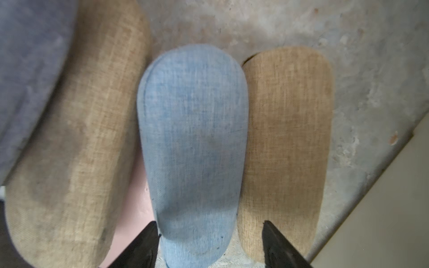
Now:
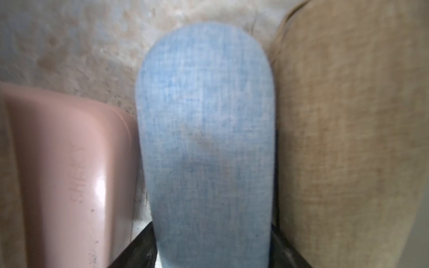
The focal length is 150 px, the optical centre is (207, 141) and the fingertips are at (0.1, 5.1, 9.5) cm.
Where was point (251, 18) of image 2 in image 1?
[281, 42]
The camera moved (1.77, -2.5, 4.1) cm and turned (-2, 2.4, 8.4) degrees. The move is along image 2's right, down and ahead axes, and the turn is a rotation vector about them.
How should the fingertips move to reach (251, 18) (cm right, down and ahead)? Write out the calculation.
Match in image 1: (281, 42)
Lens distortion: small
Corrected for the turn = (281, 42) rotated by (2, -2.4, -8.4) degrees = (259, 27)
Parallax in y = 27 − 18 = 9 px, too small to triangulate
Estimated depth ≈ 8.3 cm
Right of the camera ≈ 2.4 cm
Down from the camera ≈ -6.4 cm
From the fingertips = (right, down, depth) − fingertips = (2.4, -6.4, 8.3) − (0.1, 5.1, 9.5) = (2.3, -11.5, -1.2) cm
Between the fingers? no
